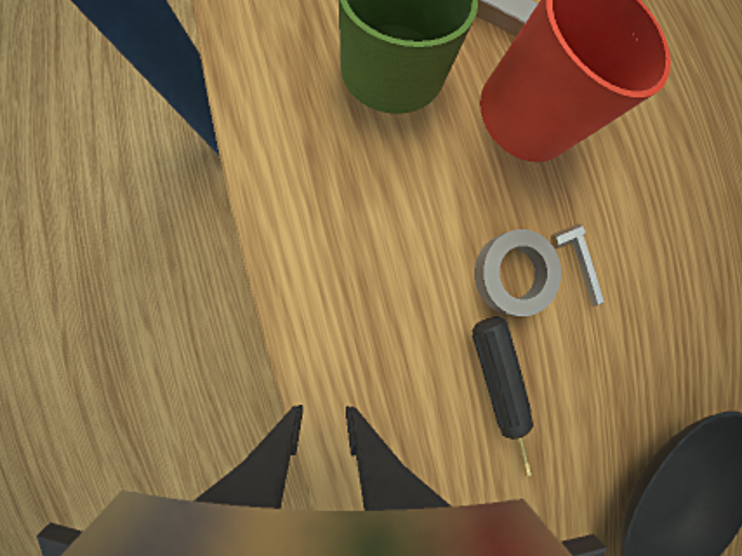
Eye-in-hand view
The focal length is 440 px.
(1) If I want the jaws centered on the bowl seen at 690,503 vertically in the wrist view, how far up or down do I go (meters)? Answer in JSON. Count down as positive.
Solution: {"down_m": 0.141}
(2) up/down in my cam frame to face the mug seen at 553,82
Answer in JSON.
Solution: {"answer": "up"}
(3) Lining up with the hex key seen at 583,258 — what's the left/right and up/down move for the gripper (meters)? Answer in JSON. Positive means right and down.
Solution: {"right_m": 0.166, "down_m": -0.062}
